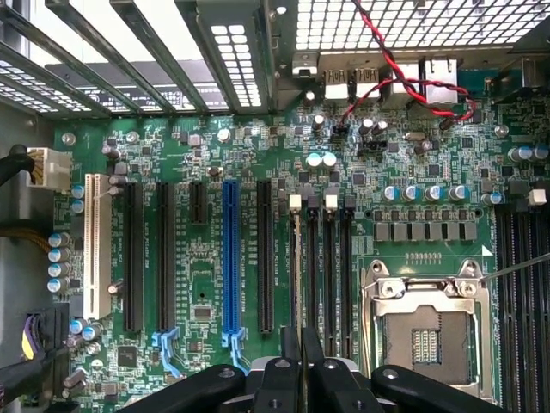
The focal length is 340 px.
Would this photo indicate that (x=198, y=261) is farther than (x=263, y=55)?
Yes

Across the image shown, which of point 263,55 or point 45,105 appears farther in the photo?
point 45,105

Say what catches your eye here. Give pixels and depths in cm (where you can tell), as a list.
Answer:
- white end clip [296, 203]: 19.2 cm
- ram [296, 266]

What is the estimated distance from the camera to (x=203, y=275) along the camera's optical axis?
21.1 centimetres

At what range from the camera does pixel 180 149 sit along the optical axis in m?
0.215

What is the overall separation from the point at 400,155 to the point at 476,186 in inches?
1.97

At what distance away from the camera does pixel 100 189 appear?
0.201 meters

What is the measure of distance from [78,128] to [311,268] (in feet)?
0.571

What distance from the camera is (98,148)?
0.217 m

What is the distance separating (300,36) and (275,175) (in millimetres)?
80

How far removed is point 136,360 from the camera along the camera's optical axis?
210 millimetres

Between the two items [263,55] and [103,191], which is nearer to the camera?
[263,55]

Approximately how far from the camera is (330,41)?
17.0cm

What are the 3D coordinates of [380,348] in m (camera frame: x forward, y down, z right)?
(0.203, 0.083, 0.064)

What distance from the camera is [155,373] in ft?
0.688

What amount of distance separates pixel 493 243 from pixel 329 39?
0.154m

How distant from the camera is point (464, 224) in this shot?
0.201m

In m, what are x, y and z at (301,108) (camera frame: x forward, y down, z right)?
(0.214, -0.064, 0.017)
